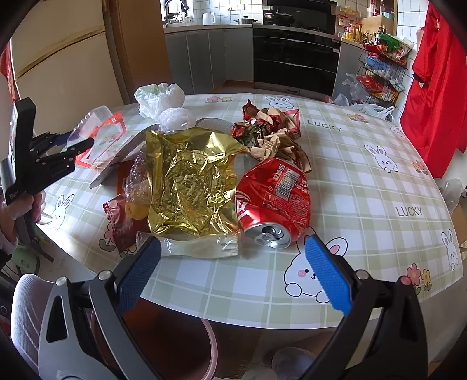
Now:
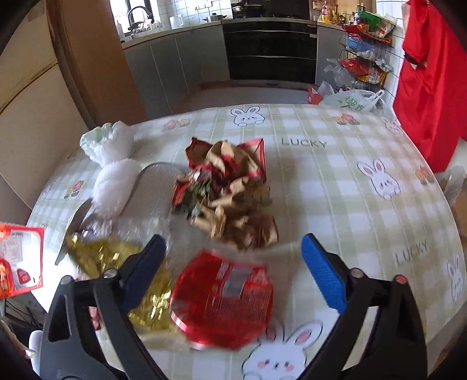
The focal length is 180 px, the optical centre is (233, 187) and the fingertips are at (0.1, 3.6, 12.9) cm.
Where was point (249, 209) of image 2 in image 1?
[292, 145]
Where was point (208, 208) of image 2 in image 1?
[264, 139]
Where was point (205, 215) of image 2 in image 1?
[259, 145]
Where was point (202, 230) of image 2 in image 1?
[256, 156]
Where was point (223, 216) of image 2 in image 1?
[278, 141]
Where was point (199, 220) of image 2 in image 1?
[256, 147]
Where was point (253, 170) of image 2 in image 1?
[292, 127]
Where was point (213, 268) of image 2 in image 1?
[272, 169]
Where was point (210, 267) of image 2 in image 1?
[269, 170]
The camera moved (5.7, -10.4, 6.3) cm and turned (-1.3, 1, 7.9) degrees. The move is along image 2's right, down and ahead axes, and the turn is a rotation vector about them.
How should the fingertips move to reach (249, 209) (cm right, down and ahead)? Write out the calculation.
In image 1: (292, 145)
Lens distortion: small
With the camera's turn undone = (292, 145) rotated by (1.3, -1, -7.9) degrees = (282, 133)
Disparity in y = 133 - 209 = -76 px
Pixels from centre = 133 - 187 = -54 px
Depth = (focal length * move down - pixels from centre * move ahead) / disparity = (180 * (-10.4) - (-54) * 6.3) / (-76) = (-1872 - (-340.2)) / (-76) = -1531.8 / (-76) = 20.2 cm
Right of the camera = (x - centre x) * depth / focal length = (249 - 233) * 20.2 / 180 = 1.8 cm
Down from the camera = (y - centre y) * depth / focal length = (209 - 187) * 20.2 / 180 = 2.5 cm
From the fingertips = (right, down, depth) - fingertips = (1.8, 2.5, 20.2) - (0.1, 3.6, 12.9) = (1.7, -1.1, 7.3) cm
Between the fingers? no
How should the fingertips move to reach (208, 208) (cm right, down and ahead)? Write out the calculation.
In image 1: (264, 139)
Lens distortion: small
With the camera's turn undone = (264, 139) rotated by (1.3, -1, -7.9) degrees = (254, 131)
Disparity in y = 131 - 208 = -77 px
Pixels from centre = 131 - 187 = -56 px
Depth = (focal length * move down - pixels from centre * move ahead) / disparity = (180 * (-10.4) - (-56) * 6.3) / (-77) = (-1872 - (-352.8)) / (-77) = -1519.2 / (-77) = 19.7 cm
Right of the camera = (x - centre x) * depth / focal length = (208 - 233) * 19.7 / 180 = -2.7 cm
Down from the camera = (y - centre y) * depth / focal length = (208 - 187) * 19.7 / 180 = 2.3 cm
From the fingertips = (right, down, depth) - fingertips = (-2.7, 2.3, 19.7) - (0.1, 3.6, 12.9) = (-2.8, -1.3, 6.8) cm
Between the fingers? no
